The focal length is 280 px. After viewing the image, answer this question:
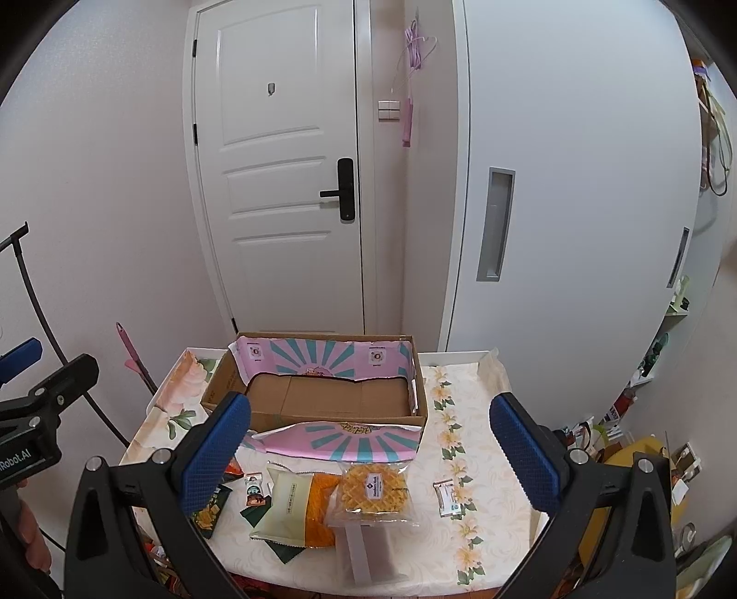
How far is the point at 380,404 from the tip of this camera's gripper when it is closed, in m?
0.352

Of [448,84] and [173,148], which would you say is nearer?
[448,84]

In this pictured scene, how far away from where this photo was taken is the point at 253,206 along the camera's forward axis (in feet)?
3.770

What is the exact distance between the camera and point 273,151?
1.014 m

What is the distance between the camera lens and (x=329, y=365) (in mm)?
493

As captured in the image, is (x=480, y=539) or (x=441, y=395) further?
(x=441, y=395)

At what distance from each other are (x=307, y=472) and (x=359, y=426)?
0.110 meters

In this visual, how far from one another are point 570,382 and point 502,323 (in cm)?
37.7

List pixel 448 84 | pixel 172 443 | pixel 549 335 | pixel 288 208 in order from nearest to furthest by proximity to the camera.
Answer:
pixel 448 84 → pixel 172 443 → pixel 549 335 → pixel 288 208

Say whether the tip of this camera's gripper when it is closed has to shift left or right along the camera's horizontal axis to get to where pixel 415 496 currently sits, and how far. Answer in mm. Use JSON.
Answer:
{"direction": "right", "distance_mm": 62}

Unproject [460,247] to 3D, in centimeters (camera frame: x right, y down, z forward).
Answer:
(14.9, -11.1, 43.8)

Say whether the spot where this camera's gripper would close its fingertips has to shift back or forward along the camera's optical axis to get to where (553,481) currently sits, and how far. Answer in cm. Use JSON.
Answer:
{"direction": "back", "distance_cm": 7.3}

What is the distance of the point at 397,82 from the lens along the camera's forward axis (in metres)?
0.842

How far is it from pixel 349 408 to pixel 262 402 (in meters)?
0.156

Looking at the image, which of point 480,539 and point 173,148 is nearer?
point 480,539

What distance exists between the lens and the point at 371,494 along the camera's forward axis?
0.987 ft

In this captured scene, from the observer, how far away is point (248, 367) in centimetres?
49.2

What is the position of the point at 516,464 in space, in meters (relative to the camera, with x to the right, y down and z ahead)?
(0.052, 0.053, 0.079)

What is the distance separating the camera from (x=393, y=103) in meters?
0.895

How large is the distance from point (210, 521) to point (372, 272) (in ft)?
3.912

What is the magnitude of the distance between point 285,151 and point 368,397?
1.056 metres

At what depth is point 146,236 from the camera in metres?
0.826

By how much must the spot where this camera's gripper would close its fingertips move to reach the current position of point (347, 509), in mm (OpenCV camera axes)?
(-27, 201, 156)

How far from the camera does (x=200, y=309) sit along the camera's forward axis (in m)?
1.256

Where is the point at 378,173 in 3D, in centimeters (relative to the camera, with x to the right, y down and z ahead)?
(4.0, -58.4, 107.2)

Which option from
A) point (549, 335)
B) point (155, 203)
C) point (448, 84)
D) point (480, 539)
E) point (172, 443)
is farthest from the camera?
point (155, 203)

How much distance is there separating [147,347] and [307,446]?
3.079 feet
